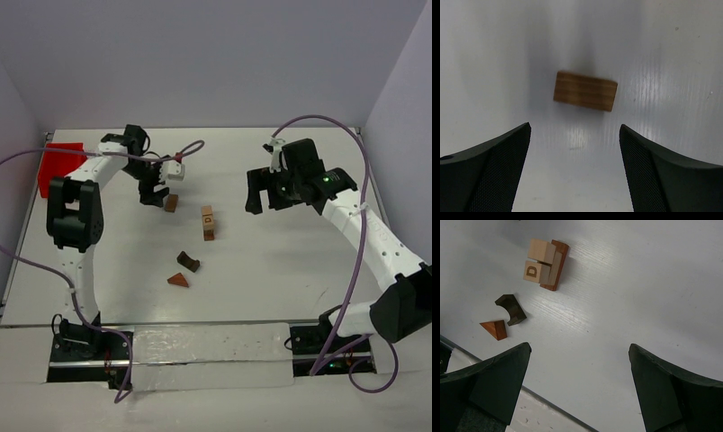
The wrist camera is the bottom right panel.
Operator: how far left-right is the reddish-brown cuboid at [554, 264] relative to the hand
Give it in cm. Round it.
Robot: left 5 cm
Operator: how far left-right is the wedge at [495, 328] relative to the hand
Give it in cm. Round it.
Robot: left 19 cm
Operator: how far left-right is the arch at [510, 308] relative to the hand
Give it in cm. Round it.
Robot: left 15 cm
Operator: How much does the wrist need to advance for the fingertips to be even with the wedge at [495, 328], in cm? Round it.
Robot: approx. 15 cm
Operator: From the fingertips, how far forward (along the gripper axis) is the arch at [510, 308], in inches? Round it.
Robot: approx. 7 in
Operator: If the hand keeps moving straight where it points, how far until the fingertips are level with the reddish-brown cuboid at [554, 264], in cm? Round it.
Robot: approx. 19 cm
